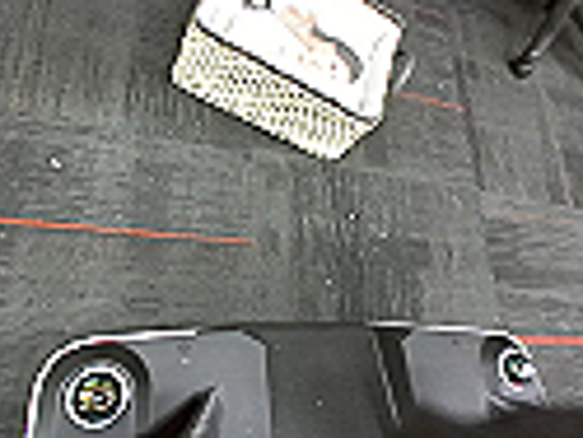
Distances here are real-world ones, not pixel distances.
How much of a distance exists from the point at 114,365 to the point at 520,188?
1.159 metres

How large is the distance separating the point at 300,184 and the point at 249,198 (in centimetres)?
12.5

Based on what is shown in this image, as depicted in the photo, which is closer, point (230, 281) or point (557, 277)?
point (230, 281)

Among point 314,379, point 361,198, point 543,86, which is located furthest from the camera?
point 543,86

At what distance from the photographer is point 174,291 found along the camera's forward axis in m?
0.717

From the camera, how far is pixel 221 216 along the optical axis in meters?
0.797

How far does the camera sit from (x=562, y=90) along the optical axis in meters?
1.461

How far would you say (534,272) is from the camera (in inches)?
43.88

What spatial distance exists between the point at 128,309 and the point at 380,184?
617 mm

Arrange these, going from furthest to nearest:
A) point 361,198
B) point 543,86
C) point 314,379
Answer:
point 543,86, point 361,198, point 314,379

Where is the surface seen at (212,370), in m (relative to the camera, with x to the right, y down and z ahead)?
(-0.087, 0.166, 0.450)

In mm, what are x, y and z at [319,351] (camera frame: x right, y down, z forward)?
(36, 175, 546)

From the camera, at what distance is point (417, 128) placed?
1106 mm

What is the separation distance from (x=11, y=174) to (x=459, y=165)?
1014 mm

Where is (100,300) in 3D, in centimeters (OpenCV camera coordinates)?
(-31.0, 13.3, 66.1)

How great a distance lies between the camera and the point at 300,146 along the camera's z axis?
0.917 metres

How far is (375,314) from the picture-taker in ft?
2.868

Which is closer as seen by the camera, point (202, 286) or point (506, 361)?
point (506, 361)

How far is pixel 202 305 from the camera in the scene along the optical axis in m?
0.730

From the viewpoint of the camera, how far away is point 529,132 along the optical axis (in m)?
1.305

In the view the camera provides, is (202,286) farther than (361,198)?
No

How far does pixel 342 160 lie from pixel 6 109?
66.2cm

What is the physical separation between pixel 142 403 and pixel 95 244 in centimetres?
35.5
